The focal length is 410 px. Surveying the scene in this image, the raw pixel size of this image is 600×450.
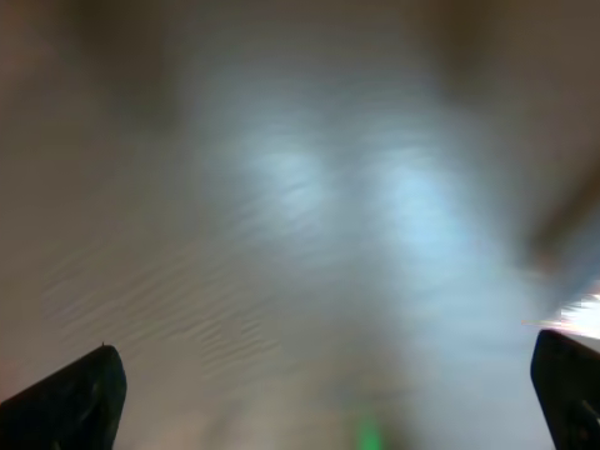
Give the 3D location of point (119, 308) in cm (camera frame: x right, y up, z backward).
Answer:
(-7.7, -3.6, -17.7)

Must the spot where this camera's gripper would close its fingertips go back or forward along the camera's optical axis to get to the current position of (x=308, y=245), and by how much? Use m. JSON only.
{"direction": "forward", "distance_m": 0.050}

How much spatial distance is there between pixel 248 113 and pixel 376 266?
74 mm

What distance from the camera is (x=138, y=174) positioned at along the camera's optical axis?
12.8 centimetres

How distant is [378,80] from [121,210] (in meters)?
0.093

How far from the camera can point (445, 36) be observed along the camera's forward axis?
0.095 m

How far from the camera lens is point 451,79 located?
0.102 meters

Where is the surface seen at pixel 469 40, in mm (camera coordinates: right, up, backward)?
(41, 44, -95)

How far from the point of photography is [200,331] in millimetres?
186

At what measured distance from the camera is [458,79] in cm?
10.2

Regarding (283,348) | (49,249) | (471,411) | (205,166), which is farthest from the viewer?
(471,411)

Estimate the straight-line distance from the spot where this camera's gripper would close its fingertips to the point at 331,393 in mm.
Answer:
139

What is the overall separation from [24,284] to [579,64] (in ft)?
0.675

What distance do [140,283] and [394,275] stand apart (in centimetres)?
10.0

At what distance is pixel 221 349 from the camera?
0.196 metres

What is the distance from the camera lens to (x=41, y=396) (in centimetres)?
6.7

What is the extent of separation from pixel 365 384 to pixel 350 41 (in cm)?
17.4

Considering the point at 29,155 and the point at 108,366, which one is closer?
the point at 108,366

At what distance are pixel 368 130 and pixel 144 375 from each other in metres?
0.179

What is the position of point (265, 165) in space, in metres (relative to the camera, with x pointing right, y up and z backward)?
(-0.010, 0.018, -0.123)

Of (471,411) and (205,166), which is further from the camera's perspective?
(471,411)

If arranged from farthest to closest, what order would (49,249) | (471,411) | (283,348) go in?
(471,411)
(283,348)
(49,249)

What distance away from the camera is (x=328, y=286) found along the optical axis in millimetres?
160

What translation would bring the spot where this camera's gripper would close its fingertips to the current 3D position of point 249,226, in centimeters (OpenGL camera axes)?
(-2.1, 3.4, -4.6)

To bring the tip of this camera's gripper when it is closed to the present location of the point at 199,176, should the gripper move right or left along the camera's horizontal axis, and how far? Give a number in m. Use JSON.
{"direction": "left", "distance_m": 0.035}

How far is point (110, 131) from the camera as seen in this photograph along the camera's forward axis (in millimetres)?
118

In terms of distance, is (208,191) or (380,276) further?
(380,276)
